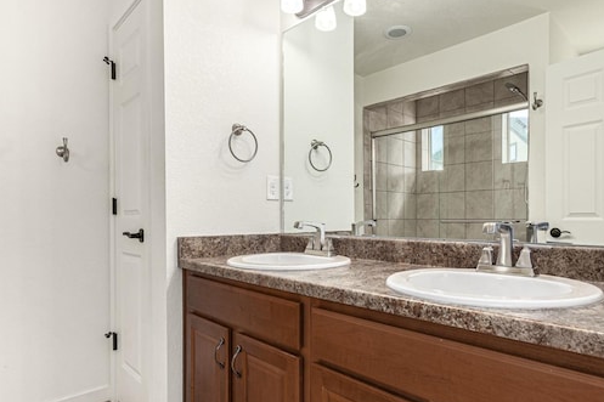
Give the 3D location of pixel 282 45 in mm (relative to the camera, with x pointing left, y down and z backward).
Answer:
(98, -819, -2038)

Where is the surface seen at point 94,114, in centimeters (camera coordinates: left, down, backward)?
(113, -47, -219)

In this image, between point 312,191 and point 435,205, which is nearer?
point 435,205

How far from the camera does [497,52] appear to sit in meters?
1.28

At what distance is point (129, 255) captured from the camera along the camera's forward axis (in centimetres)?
200

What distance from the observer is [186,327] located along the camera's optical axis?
1.61m

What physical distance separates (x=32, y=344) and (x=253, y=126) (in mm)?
1529

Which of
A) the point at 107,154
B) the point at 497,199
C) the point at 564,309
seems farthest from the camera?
the point at 107,154

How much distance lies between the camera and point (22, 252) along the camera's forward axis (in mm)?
1966

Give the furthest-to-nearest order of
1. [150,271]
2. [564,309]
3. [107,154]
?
[107,154] → [150,271] → [564,309]

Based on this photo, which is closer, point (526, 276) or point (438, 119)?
point (526, 276)

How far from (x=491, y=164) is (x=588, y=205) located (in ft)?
1.05

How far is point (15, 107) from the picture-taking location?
1.96 meters

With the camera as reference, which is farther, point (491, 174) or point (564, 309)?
point (491, 174)

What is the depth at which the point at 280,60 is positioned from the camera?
2.04 metres

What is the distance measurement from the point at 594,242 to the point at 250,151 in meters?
1.43

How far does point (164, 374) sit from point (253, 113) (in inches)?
48.5

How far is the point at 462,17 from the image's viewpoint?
1376 millimetres

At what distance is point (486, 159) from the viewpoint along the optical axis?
128 cm

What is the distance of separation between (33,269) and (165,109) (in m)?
1.12

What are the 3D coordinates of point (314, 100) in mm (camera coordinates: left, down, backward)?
(-67, -519, -1977)

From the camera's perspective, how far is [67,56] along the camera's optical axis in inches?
83.5

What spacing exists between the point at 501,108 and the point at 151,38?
1.45 m
